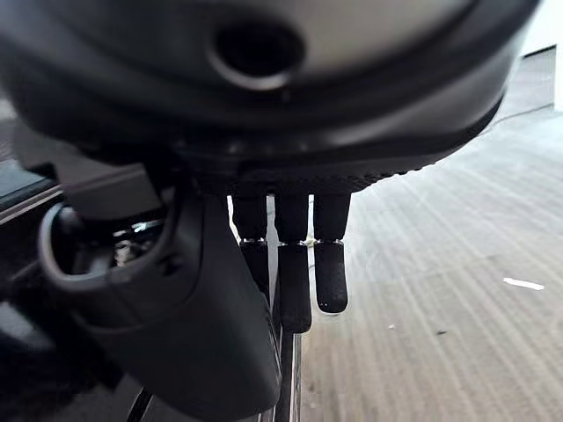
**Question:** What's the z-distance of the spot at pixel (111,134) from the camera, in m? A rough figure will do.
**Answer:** About 0.05 m

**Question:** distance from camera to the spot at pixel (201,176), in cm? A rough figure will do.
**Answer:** About 6 cm

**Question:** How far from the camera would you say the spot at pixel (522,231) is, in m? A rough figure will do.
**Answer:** About 0.68 m

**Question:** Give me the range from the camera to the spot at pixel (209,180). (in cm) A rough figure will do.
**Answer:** About 6 cm

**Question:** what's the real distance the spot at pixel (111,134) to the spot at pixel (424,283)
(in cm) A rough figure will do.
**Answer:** About 74 cm

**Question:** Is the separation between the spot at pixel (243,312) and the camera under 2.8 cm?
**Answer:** No

